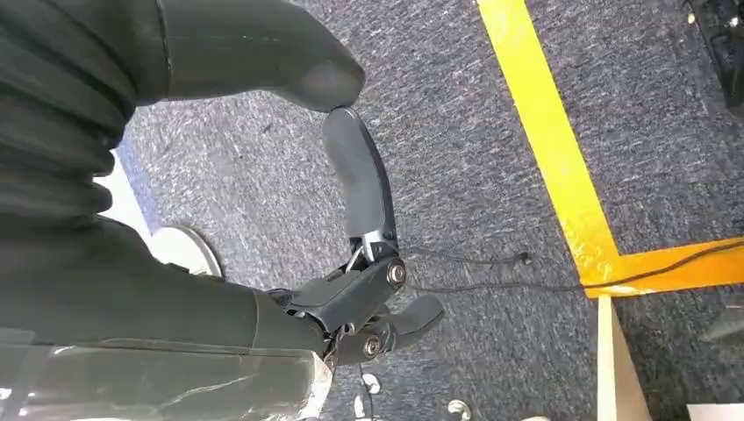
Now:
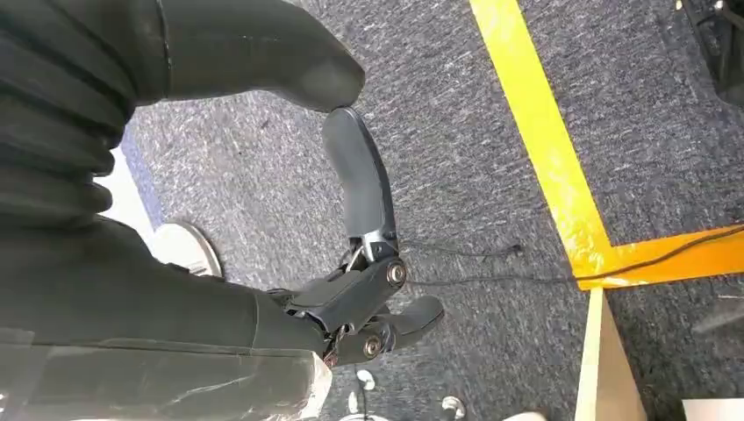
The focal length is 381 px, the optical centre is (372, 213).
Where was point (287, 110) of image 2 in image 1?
[290, 114]
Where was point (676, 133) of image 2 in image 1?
[686, 146]
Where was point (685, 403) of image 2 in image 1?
[690, 407]
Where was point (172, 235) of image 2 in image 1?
[170, 238]
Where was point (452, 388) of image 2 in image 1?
[458, 392]
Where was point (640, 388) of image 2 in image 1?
[646, 394]
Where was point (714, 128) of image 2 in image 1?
[724, 141]
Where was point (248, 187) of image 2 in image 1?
[250, 191]
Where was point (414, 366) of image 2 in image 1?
[419, 370]
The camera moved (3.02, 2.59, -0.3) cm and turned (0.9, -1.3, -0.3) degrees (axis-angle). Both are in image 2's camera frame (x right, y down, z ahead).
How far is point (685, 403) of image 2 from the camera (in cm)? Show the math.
Same point in image 1: (690, 407)
Lens distortion: small
Corrected for the turn = (690, 407) rotated by (-0.9, 1.3, 0.3) degrees = (707, 420)
Parallax in x = 707 − 685 = 22 px
Pixels from centre = 707 − 372 = 335 px
Depth = (focal length × move right − pixels from centre × move ahead) / parallax = (381 × 3.02 − 335 × (-0.3)) / 22 = (1150.62 − (-100.5)) / 22 = 1251.12 / 22 = 56.9 cm
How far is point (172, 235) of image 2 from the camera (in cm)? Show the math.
Same point in image 1: (170, 238)
Lens distortion: small
Corrected for the turn = (170, 238) rotated by (-0.9, 1.3, 0.3) degrees = (181, 243)
Parallax in x = 181 − 172 = 9 px, too small to triangulate
Depth ≈ 116.7 cm
